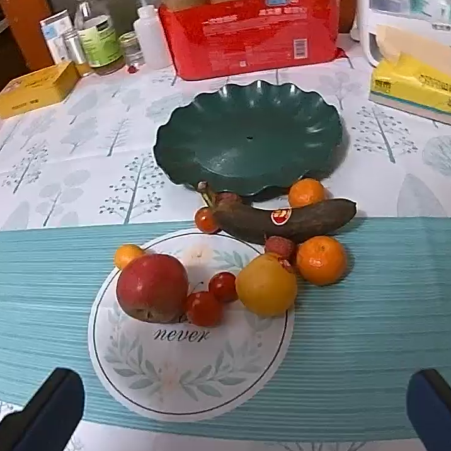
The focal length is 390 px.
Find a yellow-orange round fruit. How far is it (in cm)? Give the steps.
Position in the image: (322, 261)
Endpoints: (296, 260), (347, 260)
Apparent size = 347 - 296 = 51 px
Real size ≈ 4.6 cm
Depth = focal length × real size / apparent size = 390 × 4.6 / 51 = 35.2 cm
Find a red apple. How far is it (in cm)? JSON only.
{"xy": [150, 290], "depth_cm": 31.4}
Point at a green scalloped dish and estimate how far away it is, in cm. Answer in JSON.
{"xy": [249, 139], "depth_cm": 48.5}
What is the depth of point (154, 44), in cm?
62.7
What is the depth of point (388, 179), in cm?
42.4
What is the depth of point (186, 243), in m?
0.408
